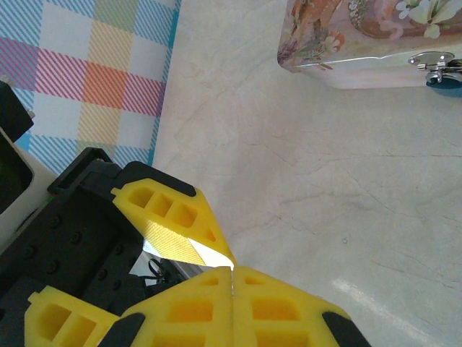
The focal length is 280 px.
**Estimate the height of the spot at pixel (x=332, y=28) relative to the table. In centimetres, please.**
8.5 cm

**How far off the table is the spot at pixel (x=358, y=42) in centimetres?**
8.5 cm

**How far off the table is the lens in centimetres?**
27.0 cm

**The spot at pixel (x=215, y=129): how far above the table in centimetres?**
0.0 cm

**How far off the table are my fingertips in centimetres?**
21.0 cm

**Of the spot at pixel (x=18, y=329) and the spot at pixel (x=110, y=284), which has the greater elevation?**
the spot at pixel (x=18, y=329)

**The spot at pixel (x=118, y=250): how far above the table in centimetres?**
21.8 cm

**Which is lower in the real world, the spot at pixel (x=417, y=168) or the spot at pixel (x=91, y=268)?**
the spot at pixel (x=417, y=168)

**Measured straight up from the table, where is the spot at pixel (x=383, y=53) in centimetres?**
8.5 cm

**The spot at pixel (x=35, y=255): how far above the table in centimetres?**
26.0 cm

